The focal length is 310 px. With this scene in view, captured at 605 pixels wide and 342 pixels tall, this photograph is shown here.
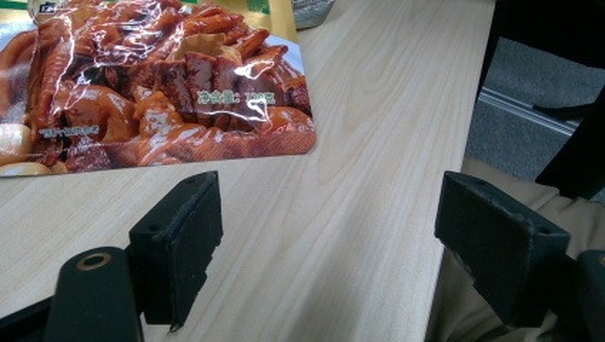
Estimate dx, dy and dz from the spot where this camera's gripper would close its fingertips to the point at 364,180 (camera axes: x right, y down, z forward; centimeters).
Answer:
(2.4, -0.3, 5.5)

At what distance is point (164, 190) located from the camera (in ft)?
0.497

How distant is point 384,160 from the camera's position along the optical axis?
17.8 cm

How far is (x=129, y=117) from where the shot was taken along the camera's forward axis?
0.523ft

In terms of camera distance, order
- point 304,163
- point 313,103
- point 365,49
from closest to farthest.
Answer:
1. point 304,163
2. point 313,103
3. point 365,49

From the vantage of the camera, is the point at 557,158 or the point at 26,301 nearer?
the point at 26,301

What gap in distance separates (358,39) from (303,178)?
0.457ft

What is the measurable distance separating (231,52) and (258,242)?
4.35 inches

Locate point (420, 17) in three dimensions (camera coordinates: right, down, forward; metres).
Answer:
(0.103, -0.135, 0.271)

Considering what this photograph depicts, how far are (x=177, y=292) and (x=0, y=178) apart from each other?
0.460 feet

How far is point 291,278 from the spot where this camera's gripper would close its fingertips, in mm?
47

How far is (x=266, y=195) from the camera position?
0.156m

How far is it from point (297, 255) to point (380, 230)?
0.142 ft

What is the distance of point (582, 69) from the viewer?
4.495 ft

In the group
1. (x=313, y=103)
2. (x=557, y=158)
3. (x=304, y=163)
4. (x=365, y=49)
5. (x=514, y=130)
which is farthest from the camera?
(x=514, y=130)

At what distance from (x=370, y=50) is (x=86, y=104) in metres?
0.188

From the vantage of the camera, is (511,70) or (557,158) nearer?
(557,158)

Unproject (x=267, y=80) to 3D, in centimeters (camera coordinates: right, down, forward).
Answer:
(-2.1, -5.3, 18.1)

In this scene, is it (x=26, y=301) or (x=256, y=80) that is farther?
(x=256, y=80)

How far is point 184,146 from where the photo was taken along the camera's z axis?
0.163 m

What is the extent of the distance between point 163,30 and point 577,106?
146.6cm

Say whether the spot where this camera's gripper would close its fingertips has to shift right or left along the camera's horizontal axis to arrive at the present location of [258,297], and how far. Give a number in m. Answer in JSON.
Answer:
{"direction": "left", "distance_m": 0.028}

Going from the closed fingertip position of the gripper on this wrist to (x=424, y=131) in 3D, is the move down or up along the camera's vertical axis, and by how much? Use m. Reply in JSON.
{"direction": "up", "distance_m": 0.032}

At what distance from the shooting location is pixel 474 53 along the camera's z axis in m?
0.250

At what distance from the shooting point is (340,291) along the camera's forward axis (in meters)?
0.134

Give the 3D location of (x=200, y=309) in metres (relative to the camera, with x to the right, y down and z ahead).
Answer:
(-0.041, 0.056, 0.124)

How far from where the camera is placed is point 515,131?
111.3 cm
